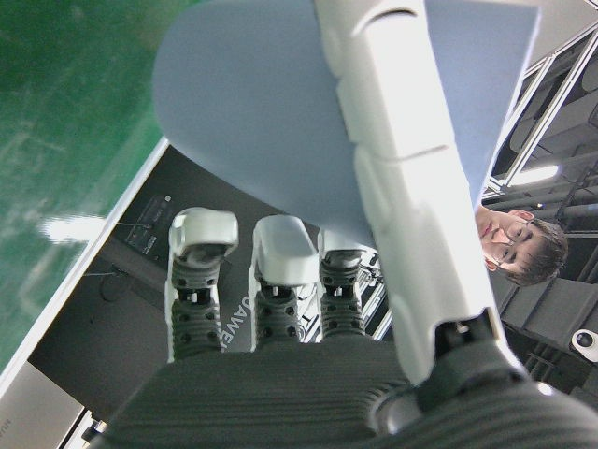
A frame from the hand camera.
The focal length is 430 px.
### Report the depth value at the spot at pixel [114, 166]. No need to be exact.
About 8 inches.

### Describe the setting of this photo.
It is an indoor space with a shiny green floor and a dark ceiling with exposed pipes and lights.

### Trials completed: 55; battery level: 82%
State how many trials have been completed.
55 trials

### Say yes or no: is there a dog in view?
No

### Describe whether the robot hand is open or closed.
Partly open, with one finger extended

